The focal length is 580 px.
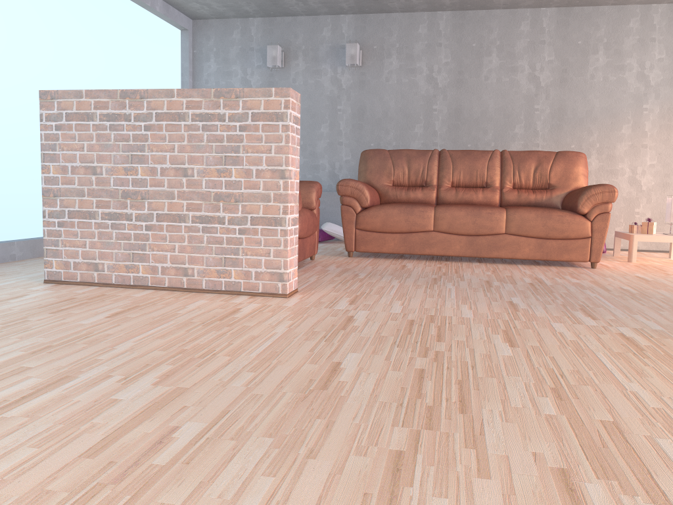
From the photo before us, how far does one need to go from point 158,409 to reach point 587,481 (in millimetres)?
992

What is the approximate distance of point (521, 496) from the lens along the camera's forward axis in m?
1.08

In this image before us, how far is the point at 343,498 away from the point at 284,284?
6.48 feet

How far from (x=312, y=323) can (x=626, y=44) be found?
5.17 m

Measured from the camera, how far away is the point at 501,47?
6.11 m

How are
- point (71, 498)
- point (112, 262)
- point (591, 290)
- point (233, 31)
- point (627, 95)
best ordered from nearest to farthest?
point (71, 498) < point (112, 262) < point (591, 290) < point (627, 95) < point (233, 31)

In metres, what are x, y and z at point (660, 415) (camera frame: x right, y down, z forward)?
(0.83, 0.42, 1.50)

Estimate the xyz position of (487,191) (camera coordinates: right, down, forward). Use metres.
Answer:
(1.35, -0.55, 5.20)

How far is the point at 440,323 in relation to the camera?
2.49 m

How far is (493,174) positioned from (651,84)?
211 cm

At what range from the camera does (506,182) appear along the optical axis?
5.22 metres

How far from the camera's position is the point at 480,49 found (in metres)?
6.15

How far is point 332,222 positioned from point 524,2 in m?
2.97

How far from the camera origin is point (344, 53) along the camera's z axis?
21.1 feet

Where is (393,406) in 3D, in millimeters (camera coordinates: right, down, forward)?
(148, 401, 1518)

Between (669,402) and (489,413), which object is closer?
(489,413)

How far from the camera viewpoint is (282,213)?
2960mm

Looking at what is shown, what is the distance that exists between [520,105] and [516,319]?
4.13 meters

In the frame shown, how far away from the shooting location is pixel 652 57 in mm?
5842

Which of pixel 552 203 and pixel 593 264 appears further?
pixel 552 203

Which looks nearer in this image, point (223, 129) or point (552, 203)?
point (223, 129)

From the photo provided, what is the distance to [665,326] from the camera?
255 cm

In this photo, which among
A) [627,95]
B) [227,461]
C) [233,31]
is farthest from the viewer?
[233,31]
